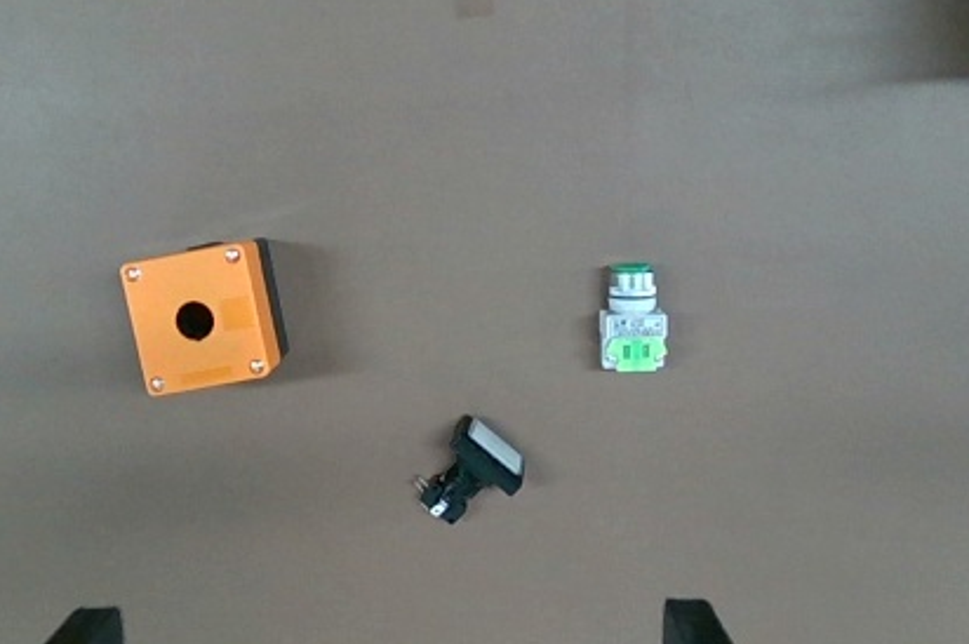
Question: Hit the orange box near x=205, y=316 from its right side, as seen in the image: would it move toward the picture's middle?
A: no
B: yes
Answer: A

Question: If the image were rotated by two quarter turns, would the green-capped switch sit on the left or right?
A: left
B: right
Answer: A

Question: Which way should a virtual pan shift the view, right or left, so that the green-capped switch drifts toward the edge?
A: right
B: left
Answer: B

